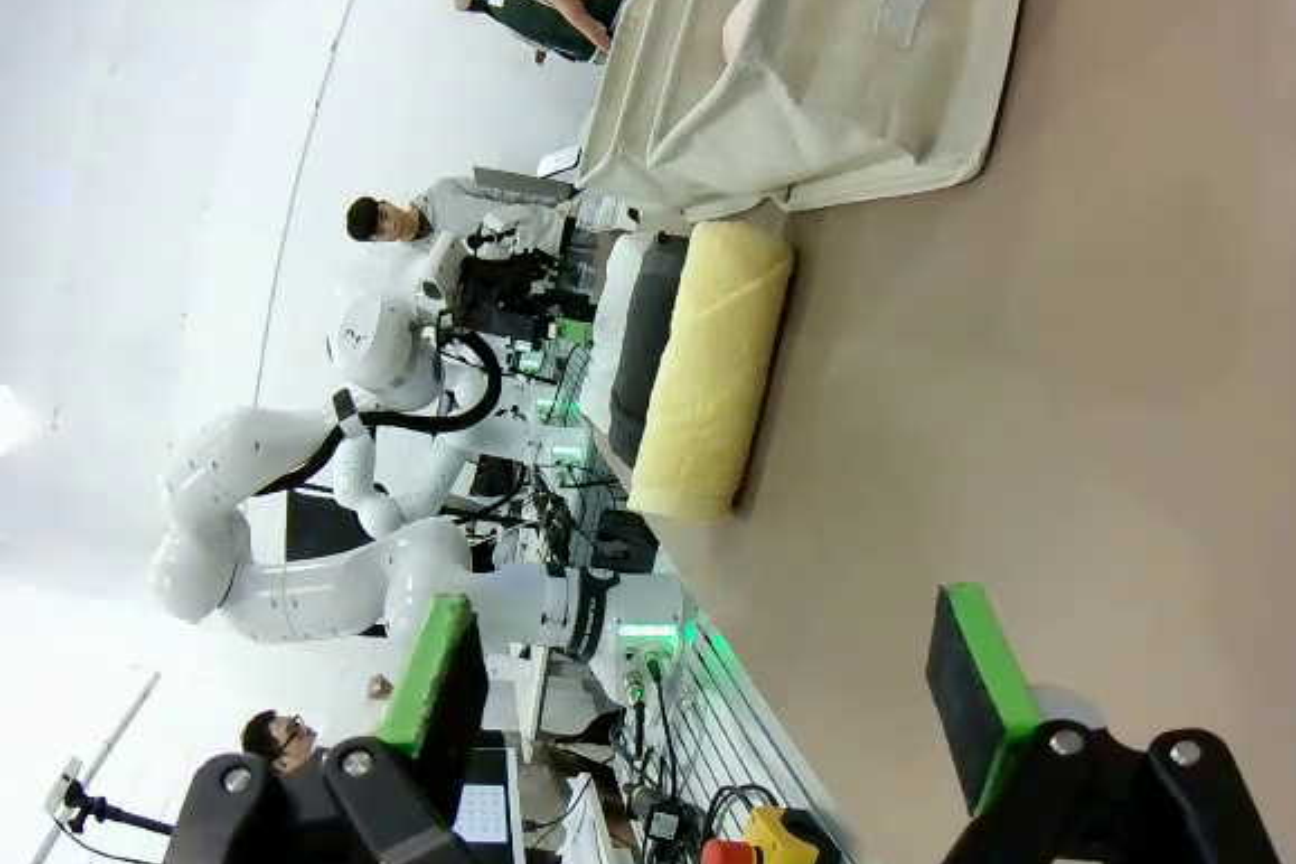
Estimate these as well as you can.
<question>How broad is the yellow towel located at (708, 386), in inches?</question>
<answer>Approximately 2.9 in.</answer>
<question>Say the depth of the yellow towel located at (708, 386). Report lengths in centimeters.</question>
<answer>Maybe 55.6 cm.</answer>
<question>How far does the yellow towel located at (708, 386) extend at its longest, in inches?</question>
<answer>Somewhere around 8.2 in.</answer>
